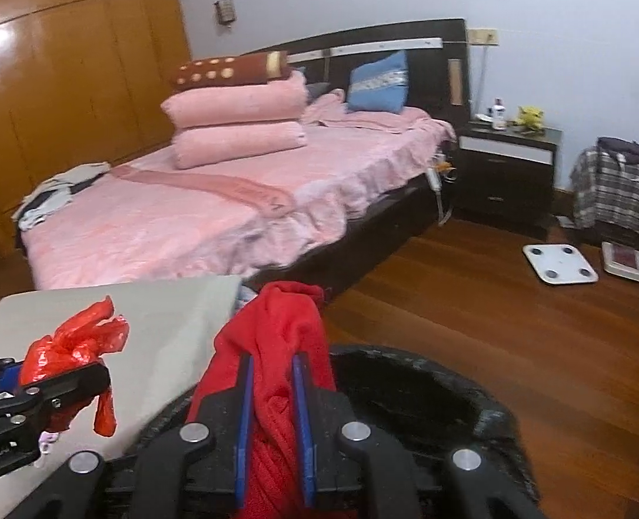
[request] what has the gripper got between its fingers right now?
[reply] it's holding a red cloth.
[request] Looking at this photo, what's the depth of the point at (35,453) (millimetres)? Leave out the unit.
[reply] 88
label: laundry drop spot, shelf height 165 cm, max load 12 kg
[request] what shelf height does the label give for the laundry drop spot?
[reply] the label gives a shelf height of 165 cm.
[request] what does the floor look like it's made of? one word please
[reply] wood
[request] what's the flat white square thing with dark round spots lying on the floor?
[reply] it looks like a bathroom scale.
